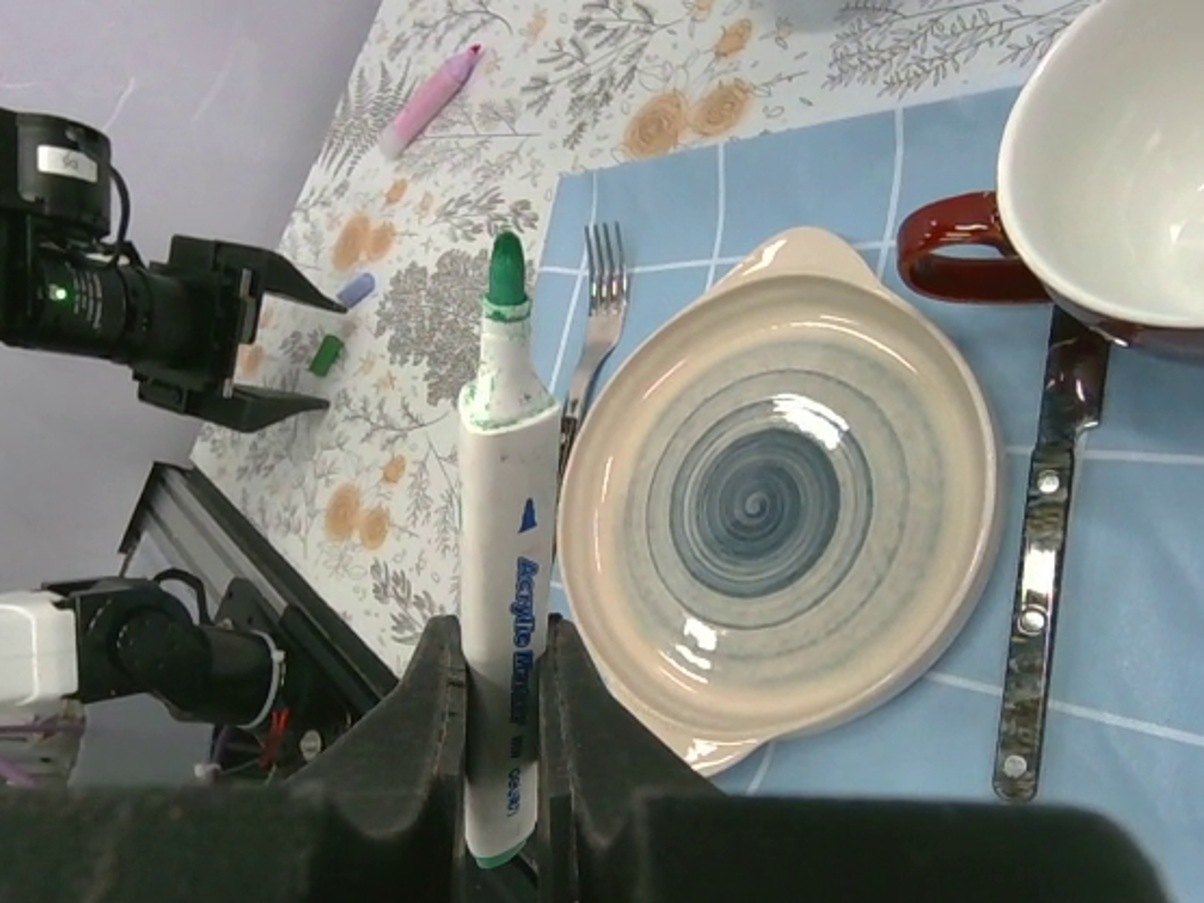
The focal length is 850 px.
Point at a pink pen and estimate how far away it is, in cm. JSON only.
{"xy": [434, 96], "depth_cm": 59.3}
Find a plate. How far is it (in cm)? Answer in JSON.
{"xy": [780, 518], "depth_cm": 33.7}
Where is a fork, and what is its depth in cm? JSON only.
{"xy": [600, 243], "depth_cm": 44.4}
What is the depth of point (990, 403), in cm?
29.7
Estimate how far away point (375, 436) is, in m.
0.56
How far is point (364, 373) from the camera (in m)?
0.59
